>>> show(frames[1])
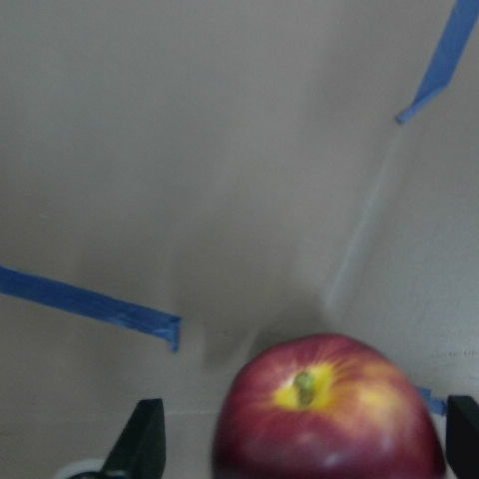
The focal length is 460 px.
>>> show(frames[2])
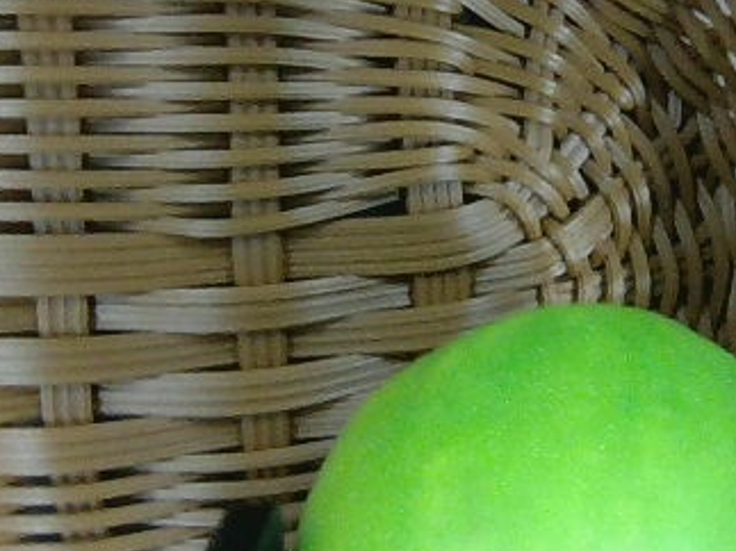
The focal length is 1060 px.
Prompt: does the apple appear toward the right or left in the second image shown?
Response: right

